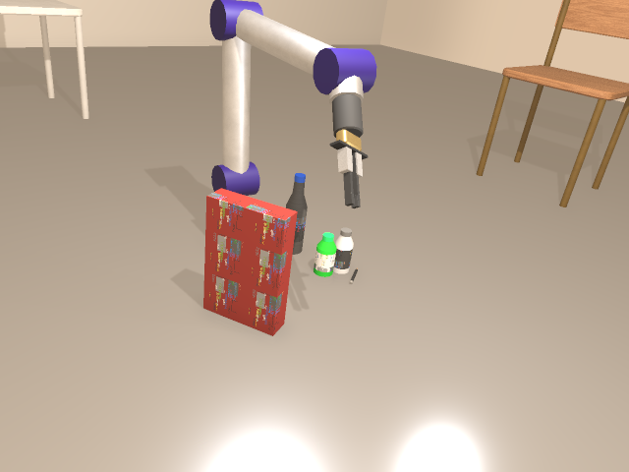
From the viewpoint of this shot, is the box @ column 248, row 260 under 60 centimeters away? Return a boolean.
False
Find the depth of the point at column 343, row 87. [cm]
About 104.4 centimeters.
Please report the distance between the lens and the point at column 215, row 139. [cm]
About 232.8 centimeters.
I'd like the distance from the camera to the bottle @ column 343, row 252. [cm]
The depth is 139.5 centimeters.
What's the range from the camera to the point at column 221, row 301 in cm?
Roughly 118.0 centimeters from the viewpoint.
